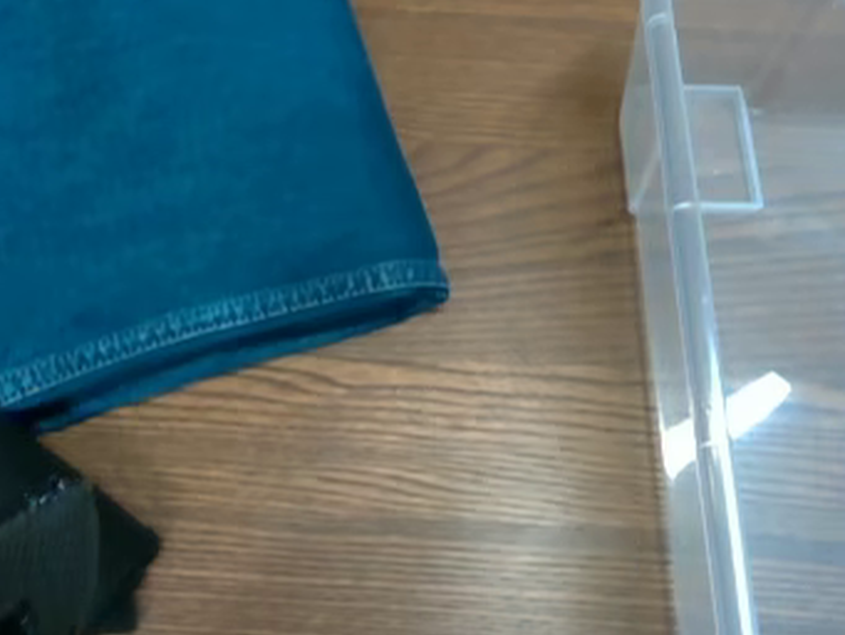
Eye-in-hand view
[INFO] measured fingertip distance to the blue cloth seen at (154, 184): 30.4 centimeters
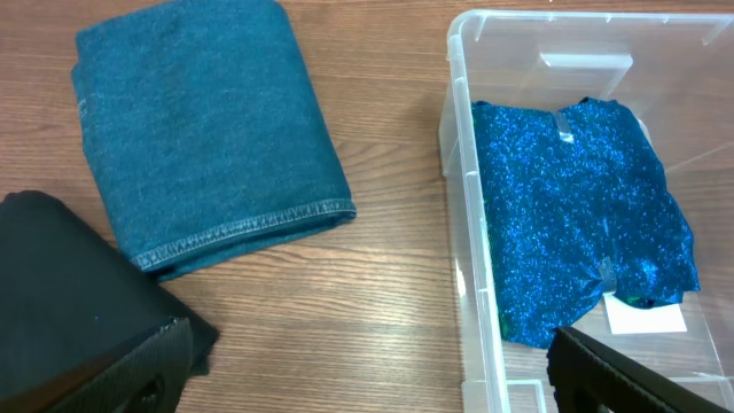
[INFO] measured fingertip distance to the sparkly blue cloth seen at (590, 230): 30.9 centimeters
